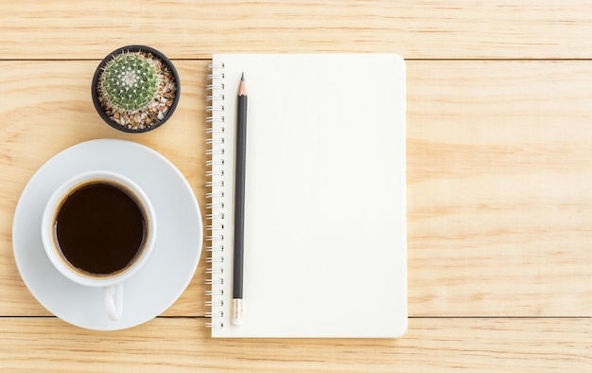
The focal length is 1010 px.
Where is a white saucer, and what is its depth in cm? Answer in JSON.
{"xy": [164, 255], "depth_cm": 74.1}
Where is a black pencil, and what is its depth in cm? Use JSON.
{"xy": [239, 204], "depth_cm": 75.0}
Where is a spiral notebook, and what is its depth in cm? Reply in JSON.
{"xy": [311, 196], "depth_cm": 75.8}
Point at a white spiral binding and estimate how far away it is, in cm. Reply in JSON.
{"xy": [215, 194], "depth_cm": 75.5}
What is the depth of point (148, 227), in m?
0.715
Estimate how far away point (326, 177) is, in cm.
75.9
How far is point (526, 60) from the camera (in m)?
0.773
